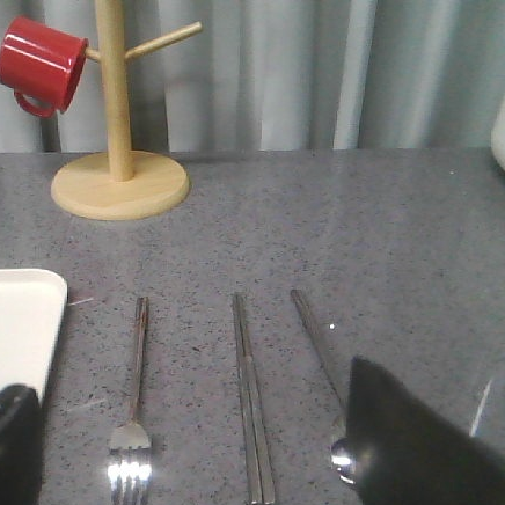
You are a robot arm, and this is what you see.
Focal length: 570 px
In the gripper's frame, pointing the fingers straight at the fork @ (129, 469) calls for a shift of 3.7 cm left and 15.5 cm down.
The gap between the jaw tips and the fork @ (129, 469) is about 23.2 cm.
